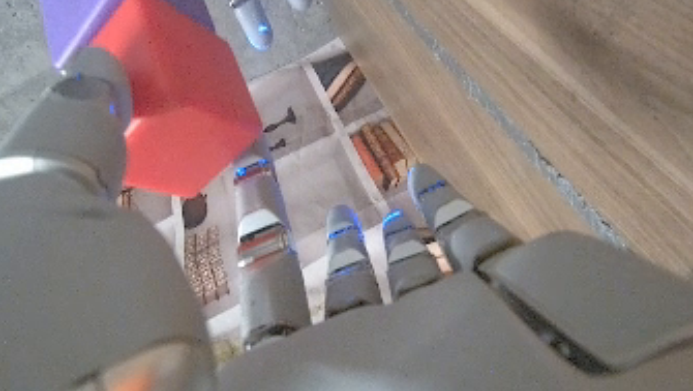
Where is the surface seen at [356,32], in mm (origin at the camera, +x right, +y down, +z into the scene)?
(14, -233, 722)

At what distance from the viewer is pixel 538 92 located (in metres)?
0.291

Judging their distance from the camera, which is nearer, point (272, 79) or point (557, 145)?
point (557, 145)

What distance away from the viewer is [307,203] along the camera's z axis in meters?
0.713

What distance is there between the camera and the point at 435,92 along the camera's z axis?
484mm

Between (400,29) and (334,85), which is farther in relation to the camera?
(334,85)

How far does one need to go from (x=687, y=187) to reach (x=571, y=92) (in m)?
0.075

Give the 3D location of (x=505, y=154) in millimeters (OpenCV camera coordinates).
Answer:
(126, -30, 377)

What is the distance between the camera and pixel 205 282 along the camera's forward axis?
26.35 inches

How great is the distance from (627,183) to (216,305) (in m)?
0.541

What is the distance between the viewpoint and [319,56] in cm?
92.7

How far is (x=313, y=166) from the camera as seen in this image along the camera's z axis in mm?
761

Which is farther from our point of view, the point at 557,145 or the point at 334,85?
the point at 334,85

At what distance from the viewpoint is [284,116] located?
871 mm

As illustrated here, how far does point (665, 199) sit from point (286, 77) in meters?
0.784

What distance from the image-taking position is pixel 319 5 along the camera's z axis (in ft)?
2.916

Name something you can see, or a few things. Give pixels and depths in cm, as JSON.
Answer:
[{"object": "red cube", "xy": [178, 96], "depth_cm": 13.1}]

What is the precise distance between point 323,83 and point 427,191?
2.482 feet
